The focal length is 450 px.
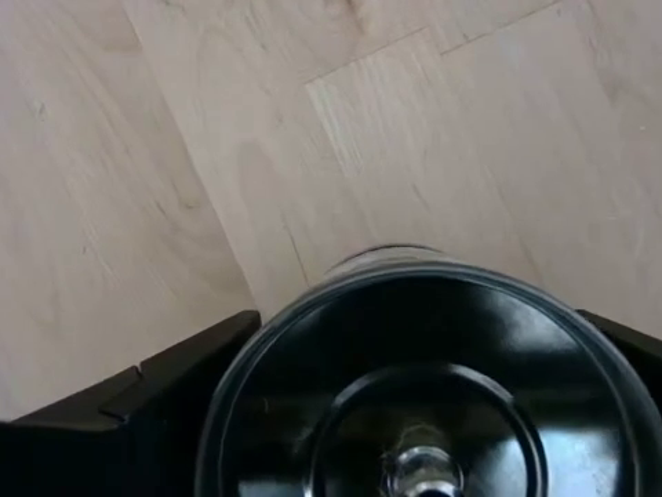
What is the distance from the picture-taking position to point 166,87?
0.528 ft

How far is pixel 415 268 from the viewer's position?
0.07 meters

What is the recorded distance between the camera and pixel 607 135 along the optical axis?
147mm

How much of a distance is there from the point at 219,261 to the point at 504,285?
11.2cm

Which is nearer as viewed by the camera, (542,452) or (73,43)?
(542,452)

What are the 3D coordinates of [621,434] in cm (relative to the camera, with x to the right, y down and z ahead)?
(4.8, 3.1, 6.9)

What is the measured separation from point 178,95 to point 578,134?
14.1 cm

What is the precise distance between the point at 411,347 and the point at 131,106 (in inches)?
5.49

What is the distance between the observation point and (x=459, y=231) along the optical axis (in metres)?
0.15

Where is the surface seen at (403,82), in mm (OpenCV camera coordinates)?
(25, -58, 153)

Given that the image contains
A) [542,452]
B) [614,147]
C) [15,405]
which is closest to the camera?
[542,452]

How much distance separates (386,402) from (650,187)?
0.444 ft

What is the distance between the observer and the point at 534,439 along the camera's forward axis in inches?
2.74

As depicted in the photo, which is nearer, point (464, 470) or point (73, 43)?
point (464, 470)

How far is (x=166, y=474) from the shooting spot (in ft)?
0.23

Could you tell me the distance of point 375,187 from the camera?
0.15 metres

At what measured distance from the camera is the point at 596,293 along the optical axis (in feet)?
0.49
